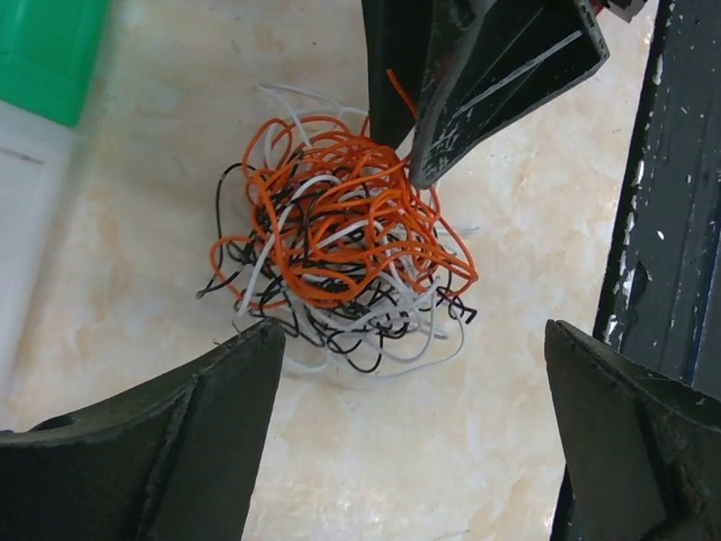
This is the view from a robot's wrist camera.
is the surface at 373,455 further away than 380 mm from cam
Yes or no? No
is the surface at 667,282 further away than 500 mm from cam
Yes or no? No
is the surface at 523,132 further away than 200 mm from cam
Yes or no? Yes
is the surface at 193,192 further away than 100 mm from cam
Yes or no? Yes
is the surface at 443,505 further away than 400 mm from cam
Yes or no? No
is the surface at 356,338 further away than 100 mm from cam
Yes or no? Yes
